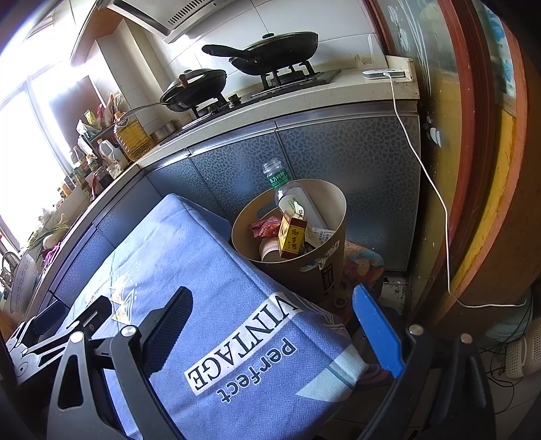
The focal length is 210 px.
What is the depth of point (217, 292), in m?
0.247
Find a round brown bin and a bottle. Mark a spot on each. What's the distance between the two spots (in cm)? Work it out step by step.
Round brown bin: at (314, 283), depth ≈ 34.6 cm
Bottle: at (290, 191), depth ≈ 39.3 cm
Difference in the image plane ≈ 17.0 cm
Depth difference = 39.3 − 34.6 = 4.7 cm
Total distance = √(difference in the image plane² + depth difference²) = √(17.0² + 4.7²) = 17.6 cm
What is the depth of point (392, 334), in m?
0.063
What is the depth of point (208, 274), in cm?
26.9
